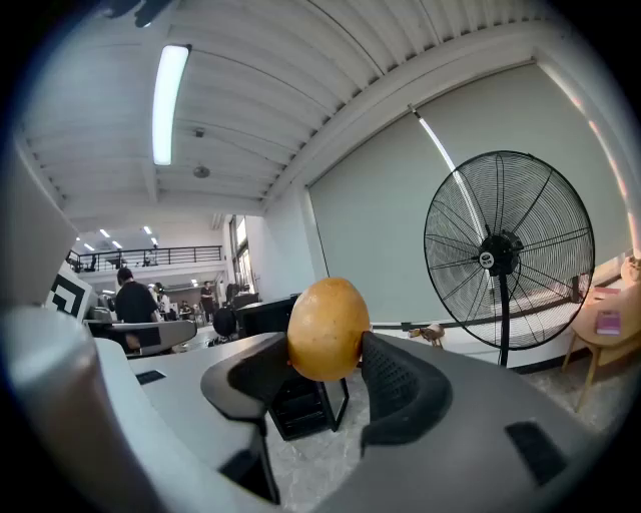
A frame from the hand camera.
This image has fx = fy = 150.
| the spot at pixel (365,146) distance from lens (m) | 1.63 |
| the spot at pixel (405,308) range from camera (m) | 1.46 |
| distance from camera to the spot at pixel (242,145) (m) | 1.60 |
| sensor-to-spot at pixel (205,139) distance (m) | 1.28 |
